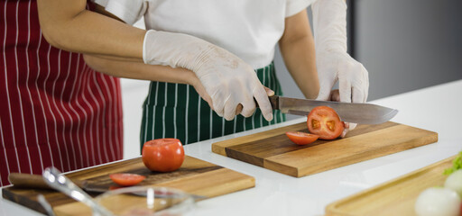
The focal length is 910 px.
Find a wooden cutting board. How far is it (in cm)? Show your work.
Location: (322, 150)
Edges: (212, 150), (436, 138)
Span in pixels = √((436 − 212)² + (150 − 138)²) = 224 px
True span ≈ 35.4 cm
Depth = focal length × true span ÷ span in pixels = 910 × 35.4 ÷ 224 = 143.8 cm
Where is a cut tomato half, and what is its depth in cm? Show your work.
Location: (126, 178)
Edges: (109, 176), (143, 179)
Span in pixels = √((143 − 109)² + (179 − 176)²) = 34 px
True span ≈ 4.8 cm
Depth = focal length × true span ÷ span in pixels = 910 × 4.8 ÷ 34 = 128.5 cm
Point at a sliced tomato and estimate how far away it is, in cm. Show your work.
Location: (325, 122)
Edges: (309, 113), (341, 133)
Span in pixels = √((341 − 309)² + (133 − 113)²) = 38 px
True span ≈ 6.0 cm
Depth = focal length × true span ÷ span in pixels = 910 × 6.0 ÷ 38 = 143.7 cm
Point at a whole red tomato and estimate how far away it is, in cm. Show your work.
Location: (163, 155)
Edges: (143, 156), (183, 153)
Span in pixels = √((183 − 143)² + (156 − 153)²) = 40 px
True span ≈ 5.9 cm
Depth = focal length × true span ÷ span in pixels = 910 × 5.9 ÷ 40 = 134.2 cm
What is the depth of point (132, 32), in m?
1.532
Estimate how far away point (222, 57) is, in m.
1.503
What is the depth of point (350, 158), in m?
1.390
